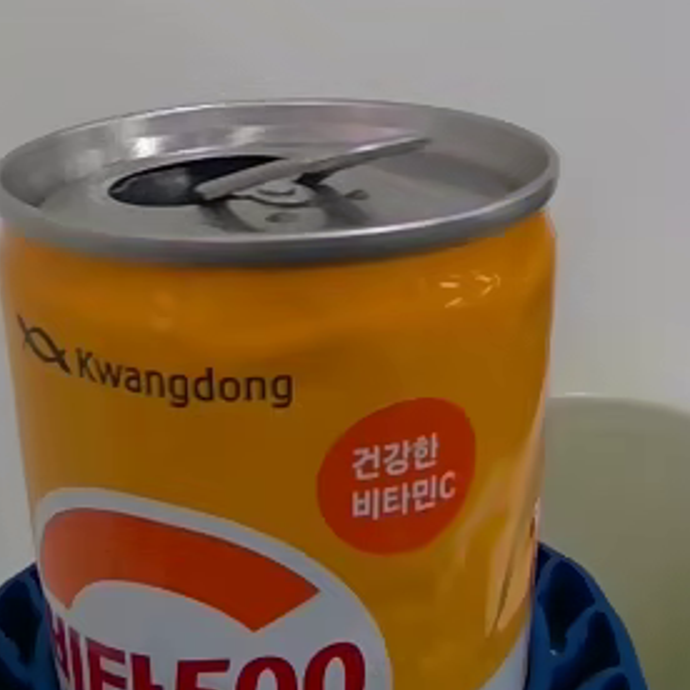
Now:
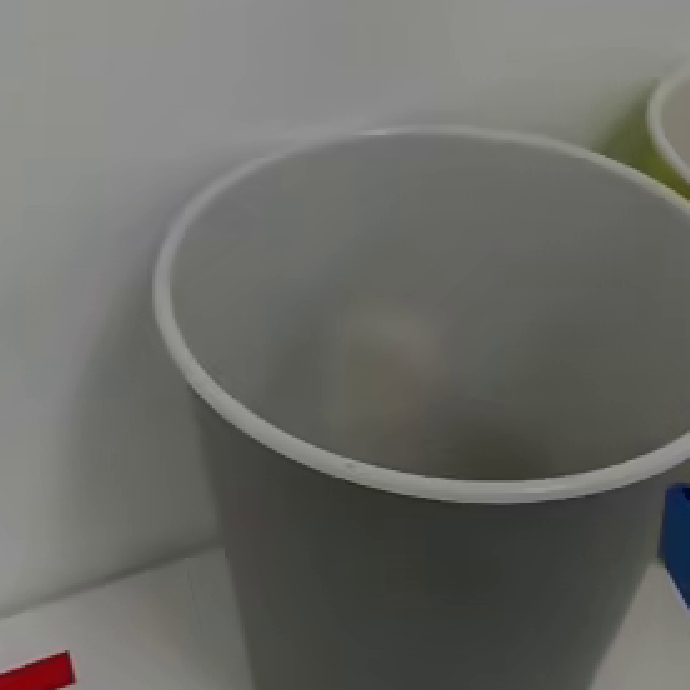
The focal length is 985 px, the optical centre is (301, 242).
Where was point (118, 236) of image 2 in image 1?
out of view
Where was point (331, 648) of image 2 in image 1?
out of view
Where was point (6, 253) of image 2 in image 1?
out of view
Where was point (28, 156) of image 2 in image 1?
out of view
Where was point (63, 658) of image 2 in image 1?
out of view
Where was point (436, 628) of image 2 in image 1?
out of view
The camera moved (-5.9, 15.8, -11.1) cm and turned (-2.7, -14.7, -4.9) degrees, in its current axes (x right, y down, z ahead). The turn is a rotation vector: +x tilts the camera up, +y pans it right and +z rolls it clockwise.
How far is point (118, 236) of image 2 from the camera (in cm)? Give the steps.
Same point in image 1: out of view, so can't triangulate
Estimated depth ≈ 40.7 cm
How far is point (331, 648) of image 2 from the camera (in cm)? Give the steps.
Same point in image 1: out of view, so can't triangulate
Estimated depth ≈ 35.3 cm
